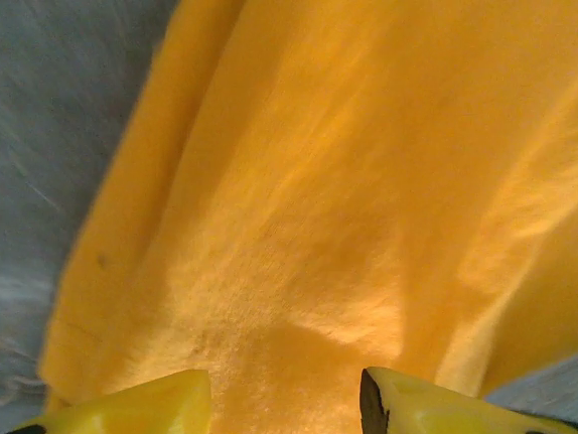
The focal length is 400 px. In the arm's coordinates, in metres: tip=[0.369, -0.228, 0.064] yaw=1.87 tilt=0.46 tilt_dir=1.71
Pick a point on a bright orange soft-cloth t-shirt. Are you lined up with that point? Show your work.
Bright orange soft-cloth t-shirt: at (350, 185)
Going straight down, the gripper lands at: (228, 295)
Gap right in the image ≈ 0.046 m
Gap up in the image ≈ 0.027 m
Image right, in the arm's axes = (cos(yaw), sin(yaw)) = (cos(1.87), sin(1.87)) = (-0.295, 0.956)
Image up, in the arm's axes = (-sin(yaw), cos(yaw)) = (-0.956, -0.295)
Move = gap right × image right + gap up × image up = 0.046 × (-0.295, 0.956) + 0.027 × (-0.956, -0.295) = (-0.039, 0.036) m
New position = tip + move = (0.369, -0.228) + (-0.039, 0.036) = (0.330, -0.192) m
Distance to move = √((-0.039)² + 0.036²) = 0.053 m
Lined up (within 0.02 m)? 0.053 ≥ 0.02, so no
